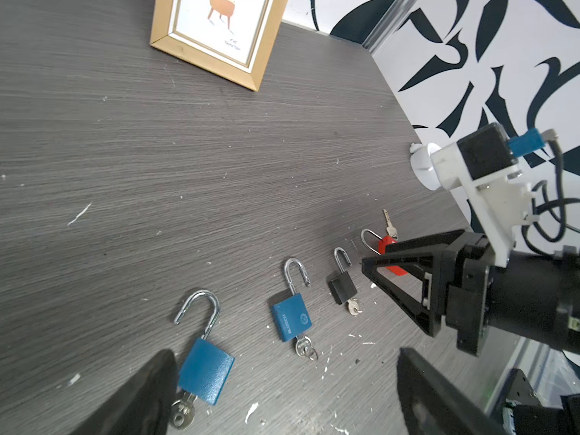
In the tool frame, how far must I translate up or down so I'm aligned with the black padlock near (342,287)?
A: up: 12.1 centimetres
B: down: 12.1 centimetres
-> B
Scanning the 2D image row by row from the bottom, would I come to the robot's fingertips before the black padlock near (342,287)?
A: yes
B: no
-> A
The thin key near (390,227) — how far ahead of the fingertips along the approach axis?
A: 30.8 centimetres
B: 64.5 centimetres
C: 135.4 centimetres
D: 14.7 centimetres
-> A
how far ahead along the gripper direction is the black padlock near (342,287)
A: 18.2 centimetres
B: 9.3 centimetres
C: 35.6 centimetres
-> A
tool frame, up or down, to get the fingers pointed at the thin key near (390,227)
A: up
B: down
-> B
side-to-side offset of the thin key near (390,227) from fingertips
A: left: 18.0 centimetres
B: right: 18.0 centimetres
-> B
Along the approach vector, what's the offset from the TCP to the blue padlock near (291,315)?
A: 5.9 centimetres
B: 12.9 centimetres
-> B
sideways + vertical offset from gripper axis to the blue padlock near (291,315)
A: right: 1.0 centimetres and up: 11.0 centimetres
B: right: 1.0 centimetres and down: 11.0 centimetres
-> B
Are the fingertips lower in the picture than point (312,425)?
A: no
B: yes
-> A
